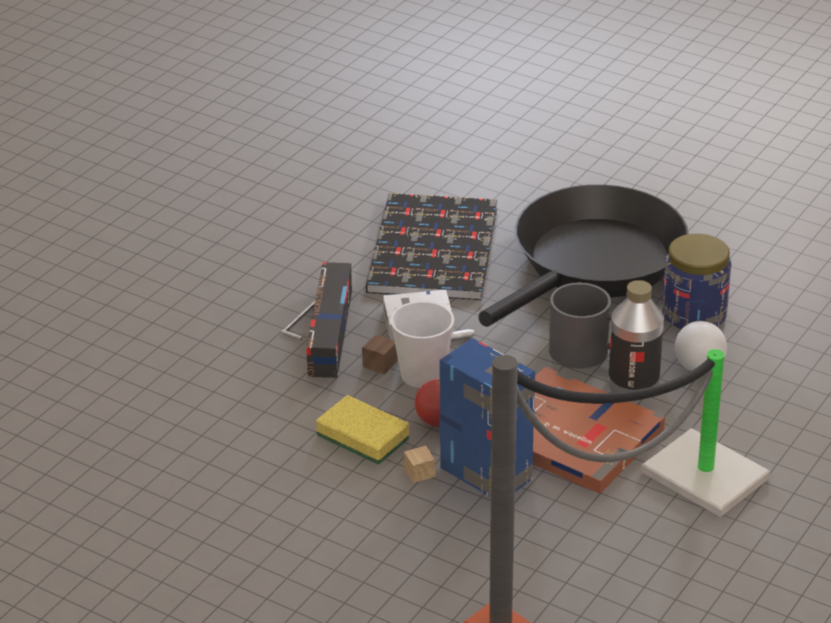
Q1. What depth would a depth sensor at the camera report for the box located at <329, 320>?
A1. 9.2ft

Q2. Distance of the hex key located at <295, 321> relative to the cup located at <421, 340>?
A2. 0.8ft

Q3. Point <768, 533> and the book located at <432, 246>: how much farther off is the second one?
A3. 1.5ft

Q4. What's the depth of the cup located at <421, 340> in this frame?
A4. 8.8ft

Q5. So how far away from us is the hex key located at <295, 321> in this picture?
A5. 9.4ft

Q6. How far away from the viewer does point <362, 65> sit?
A6. 11.3ft

